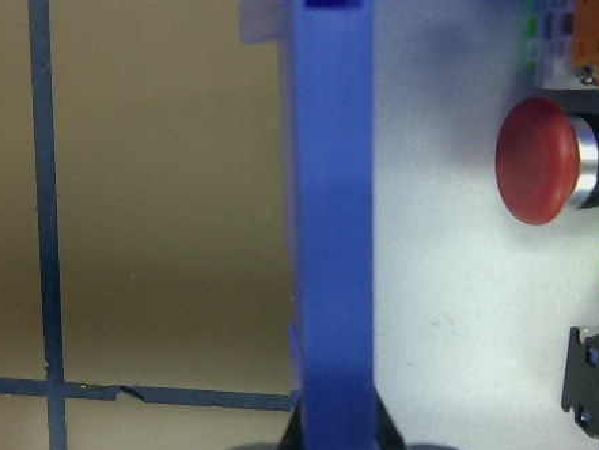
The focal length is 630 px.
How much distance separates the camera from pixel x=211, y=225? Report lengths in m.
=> Somewhere near 0.328 m.
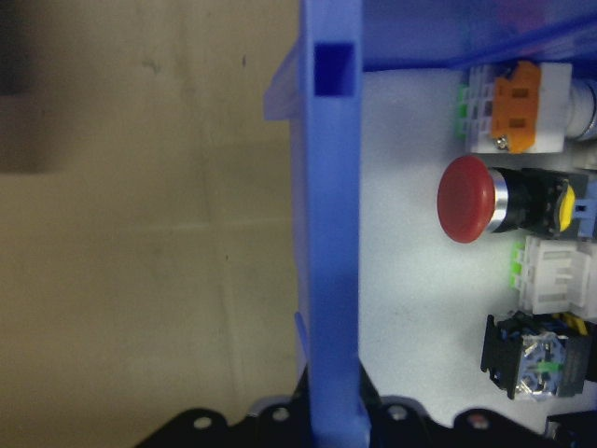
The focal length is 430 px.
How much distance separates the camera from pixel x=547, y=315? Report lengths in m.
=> Somewhere near 0.224 m.
